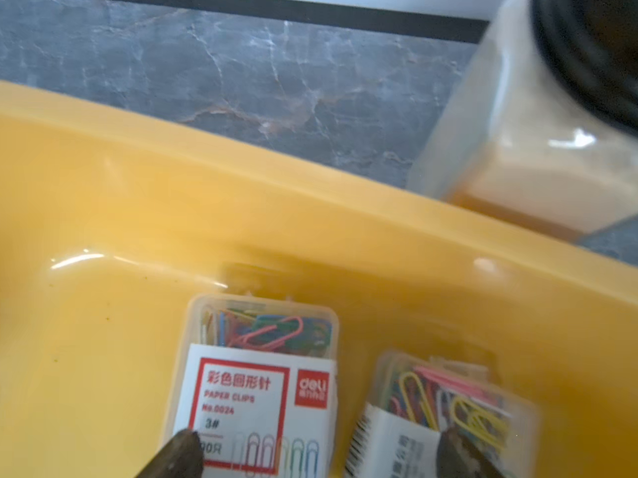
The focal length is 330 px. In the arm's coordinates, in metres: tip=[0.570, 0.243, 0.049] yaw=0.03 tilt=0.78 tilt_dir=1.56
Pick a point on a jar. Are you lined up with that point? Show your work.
Jar: at (632, 63)
Where the gripper would land, going straight down: (320, 442)
Offset right in the image ≈ 0.043 m
Offset up in the image ≈ 0.060 m
Image right, in the arm's axes = (cos(yaw), sin(yaw)) = (cos(0.03), sin(0.03)) = (1.000, 0.030)
Image up, in the arm's axes = (-sin(yaw), cos(yaw)) = (-0.030, 1.000)
Move = offset right × image right + offset up × image up = 0.043 × (1.000, 0.030) + 0.060 × (-0.030, 1.000) = (0.041, 0.061) m
Target = tip + move = (0.570, 0.243) + (0.041, 0.061) = (0.611, 0.304) m
Length of the move = √(0.041² + 0.061²) = 0.073 m
Lined up (within 0.02 m)? 0.073 ≥ 0.02, so no
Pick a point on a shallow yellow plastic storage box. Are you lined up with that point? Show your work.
Shallow yellow plastic storage box: at (49, 216)
Where the gripper would land, going straight down: (320, 442)
Offset right in the image ≈ -0.090 m
Offset up in the image ≈ 0.064 m
Image right, in the arm's axes = (cos(yaw), sin(yaw)) = (cos(0.03), sin(0.03)) = (1.000, 0.030)
Image up, in the arm's axes = (-sin(yaw), cos(yaw)) = (-0.030, 1.000)
Move = offset right × image right + offset up × image up = -0.090 × (1.000, 0.030) + 0.064 × (-0.030, 1.000) = (-0.092, 0.061) m
Target = tip + move = (0.570, 0.243) + (-0.092, 0.061) = (0.478, 0.304) m
Length of the move = √((-0.092)² + 0.061²) = 0.110 m
Lined up (within 0.02 m)? 0.110 ≥ 0.02, so no
